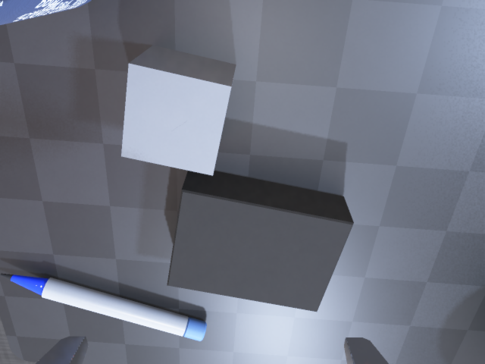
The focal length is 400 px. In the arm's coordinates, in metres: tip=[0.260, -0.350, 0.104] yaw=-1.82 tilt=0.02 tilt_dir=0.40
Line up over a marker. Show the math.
Marker: pixel (112, 305)
Going straight down, the gripper lands at: (236, 148)
Error right in the image ≈ -0.079 m
Error up in the image ≈ -0.101 m
Image right, in the arm's axes = (cos(yaw), sin(yaw)) = (cos(-1.82), sin(-1.82)) = (-0.247, -0.969)
Image up, in the arm's axes = (-sin(yaw), cos(yaw)) = (0.969, -0.247)
Move = error right * image right + error up * image up = -0.079 * (-0.247, -0.969) + (-0.101) * (0.969, -0.247) = (-0.078, 0.101) m
Target = tip + move = (0.260, -0.350) + (-0.078, 0.101) = (0.182, -0.249) m
Distance to move = sqrt((-0.078)^2 + 0.101^2) = 0.128 m
Lined up to begin with (within 0.02 m)? 0.128 >= 0.02, so no
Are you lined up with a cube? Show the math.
Cube: pixel (176, 108)
Going straight down, the gripper lands at: (236, 148)
Error right in the image ≈ -0.021 m
Error up in the image ≈ 0.034 m
Image right, in the arm's axes = (cos(yaw), sin(yaw)) = (cos(-1.82), sin(-1.82)) = (-0.247, -0.969)
Image up, in the arm's axes = (-sin(yaw), cos(yaw)) = (0.969, -0.247)
Move = error right * image right + error up * image up = -0.021 * (-0.247, -0.969) + 0.034 * (0.969, -0.247) = (0.038, 0.012) m
Target = tip + move = (0.260, -0.350) + (0.038, 0.012) = (0.298, -0.338) m
Distance to move = sqrt(0.038^2 + 0.012^2) = 0.040 m
Lined up (within 0.02 m)? 0.040 >= 0.02, so no
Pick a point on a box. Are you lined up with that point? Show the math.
Box: pixel (257, 240)
Going straight down, the gripper lands at: (236, 148)
Error right in the image ≈ 0.011 m
Error up in the image ≈ -0.038 m
Image right, in the arm's axes = (cos(yaw), sin(yaw)) = (cos(-1.82), sin(-1.82)) = (-0.247, -0.969)
Image up, in the arm's axes = (-sin(yaw), cos(yaw)) = (0.969, -0.247)
Move = error right * image right + error up * image up = 0.011 * (-0.247, -0.969) + (-0.038) * (0.969, -0.247) = (-0.040, -0.001) m
Target = tip + move = (0.260, -0.350) + (-0.040, -0.001) = (0.220, -0.351) m
Distance to move = sqrt((-0.040)^2 + (-0.001)^2) = 0.040 m
Lined up (within 0.02 m)? 0.040 >= 0.02, so no
